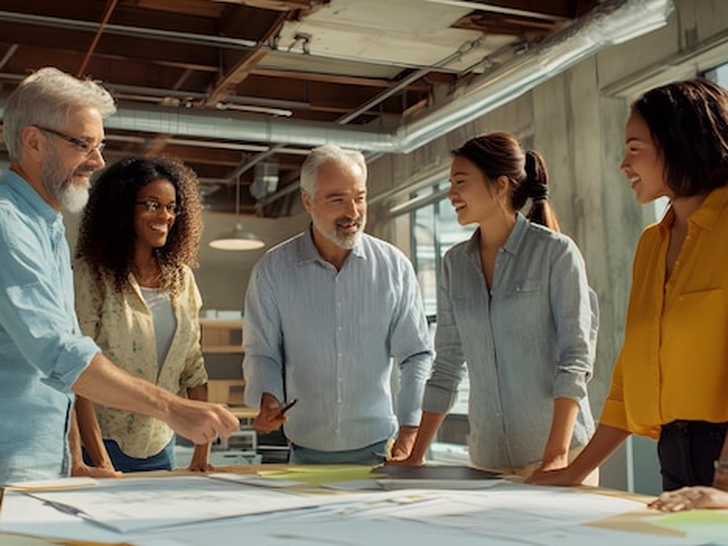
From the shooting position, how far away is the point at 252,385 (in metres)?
2.38

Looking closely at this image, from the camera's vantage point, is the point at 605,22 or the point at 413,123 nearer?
the point at 605,22

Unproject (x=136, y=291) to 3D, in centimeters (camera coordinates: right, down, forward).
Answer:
(-60, 5, 247)

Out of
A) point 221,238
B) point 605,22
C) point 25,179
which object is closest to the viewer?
point 25,179

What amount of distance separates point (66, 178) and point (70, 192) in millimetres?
30

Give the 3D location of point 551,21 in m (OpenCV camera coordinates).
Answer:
(1.16, -1.55, 5.83)

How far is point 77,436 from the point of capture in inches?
79.8

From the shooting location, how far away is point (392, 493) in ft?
4.60

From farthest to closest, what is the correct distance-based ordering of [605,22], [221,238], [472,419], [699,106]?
[221,238] → [605,22] → [472,419] → [699,106]

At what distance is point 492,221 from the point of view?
226 centimetres

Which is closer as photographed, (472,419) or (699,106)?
(699,106)

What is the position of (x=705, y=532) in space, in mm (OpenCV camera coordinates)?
(366, 278, 1016)

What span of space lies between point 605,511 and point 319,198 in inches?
57.8

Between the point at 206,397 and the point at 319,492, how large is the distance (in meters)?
1.21

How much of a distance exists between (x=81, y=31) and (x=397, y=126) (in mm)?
2383

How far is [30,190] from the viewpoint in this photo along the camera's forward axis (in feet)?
5.89

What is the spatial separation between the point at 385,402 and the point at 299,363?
25 centimetres

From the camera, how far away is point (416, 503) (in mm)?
1293

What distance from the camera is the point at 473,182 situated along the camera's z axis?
2.28 metres

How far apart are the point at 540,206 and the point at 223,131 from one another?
15.3 ft

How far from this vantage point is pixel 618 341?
5739 mm

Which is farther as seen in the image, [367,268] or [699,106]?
[367,268]

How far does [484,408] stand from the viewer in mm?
2178
